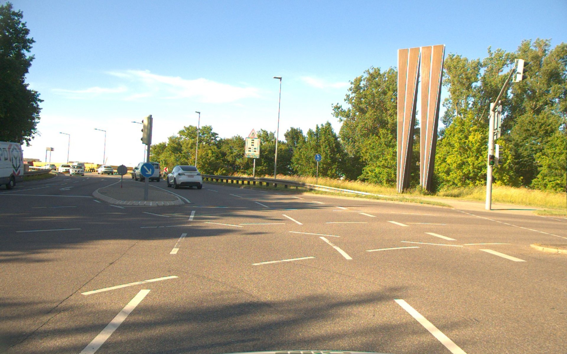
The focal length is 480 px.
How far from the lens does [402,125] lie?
40.7 metres

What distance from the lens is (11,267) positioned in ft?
23.3

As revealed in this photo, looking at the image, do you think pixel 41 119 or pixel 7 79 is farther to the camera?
pixel 41 119

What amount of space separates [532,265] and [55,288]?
7.90 metres

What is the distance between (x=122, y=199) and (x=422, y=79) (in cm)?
2838

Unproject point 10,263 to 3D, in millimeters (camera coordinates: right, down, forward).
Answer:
(-4353, 1331, 7465)

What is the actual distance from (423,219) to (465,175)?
5628cm

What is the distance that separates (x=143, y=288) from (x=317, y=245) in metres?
4.96

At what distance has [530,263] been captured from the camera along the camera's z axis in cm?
889

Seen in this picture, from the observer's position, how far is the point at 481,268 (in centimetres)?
834

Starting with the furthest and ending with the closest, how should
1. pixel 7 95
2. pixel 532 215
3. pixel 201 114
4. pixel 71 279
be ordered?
1. pixel 201 114
2. pixel 7 95
3. pixel 532 215
4. pixel 71 279

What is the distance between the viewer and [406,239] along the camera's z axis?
12090 mm

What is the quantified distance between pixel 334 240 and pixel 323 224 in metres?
3.83

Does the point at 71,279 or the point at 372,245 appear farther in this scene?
the point at 372,245

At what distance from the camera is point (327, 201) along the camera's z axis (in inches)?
1006

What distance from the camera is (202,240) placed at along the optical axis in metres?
10.7

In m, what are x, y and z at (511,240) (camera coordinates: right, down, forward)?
(5.92, 1.68, 12.66)

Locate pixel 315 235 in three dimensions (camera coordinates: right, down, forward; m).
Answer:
(0.71, 1.51, 12.23)

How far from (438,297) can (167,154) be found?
68.6 metres

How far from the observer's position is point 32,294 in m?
5.81

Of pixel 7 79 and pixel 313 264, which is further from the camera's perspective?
pixel 7 79

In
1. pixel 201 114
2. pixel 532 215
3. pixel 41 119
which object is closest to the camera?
pixel 532 215

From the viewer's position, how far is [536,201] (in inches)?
1297
